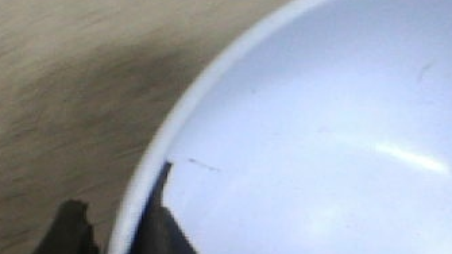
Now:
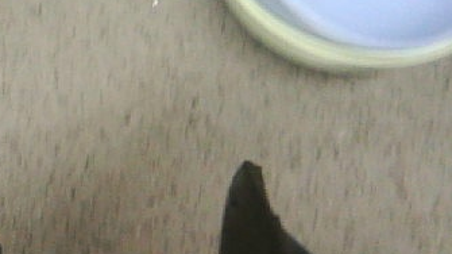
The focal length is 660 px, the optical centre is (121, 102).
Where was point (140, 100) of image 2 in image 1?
out of view
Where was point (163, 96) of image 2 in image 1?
out of view
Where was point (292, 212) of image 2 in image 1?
out of view
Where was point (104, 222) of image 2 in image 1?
out of view
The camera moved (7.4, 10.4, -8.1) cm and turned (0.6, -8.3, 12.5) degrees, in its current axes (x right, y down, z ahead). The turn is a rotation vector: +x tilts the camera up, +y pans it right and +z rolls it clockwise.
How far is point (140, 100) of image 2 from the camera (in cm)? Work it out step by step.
Same point in image 1: out of view, so can't triangulate
Depth by eye ≈ 31.3 cm
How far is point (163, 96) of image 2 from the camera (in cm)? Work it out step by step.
Same point in image 1: out of view, so can't triangulate
Depth by eye ≈ 31.4 cm
